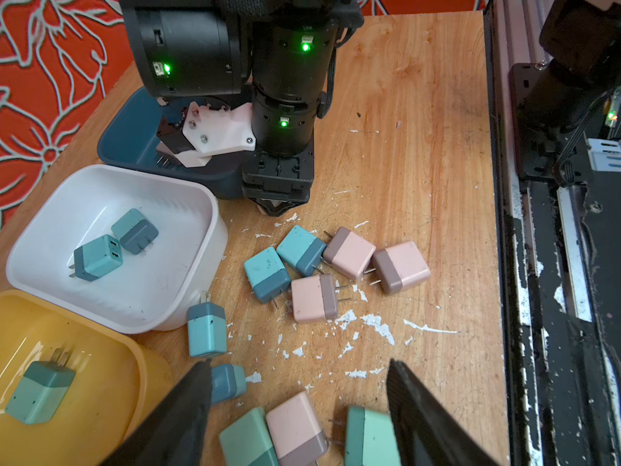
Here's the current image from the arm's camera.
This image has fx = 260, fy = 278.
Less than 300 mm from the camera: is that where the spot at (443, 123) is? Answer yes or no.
No
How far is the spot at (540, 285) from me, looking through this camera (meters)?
I'd say 0.282 m.
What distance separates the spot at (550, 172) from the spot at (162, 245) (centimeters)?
Best guess: 49.4 cm.
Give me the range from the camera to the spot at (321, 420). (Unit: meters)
0.247 m.
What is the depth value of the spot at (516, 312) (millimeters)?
Maybe 274 mm.
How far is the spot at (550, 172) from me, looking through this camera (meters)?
The camera is 0.326 m from the spot at (550, 172).
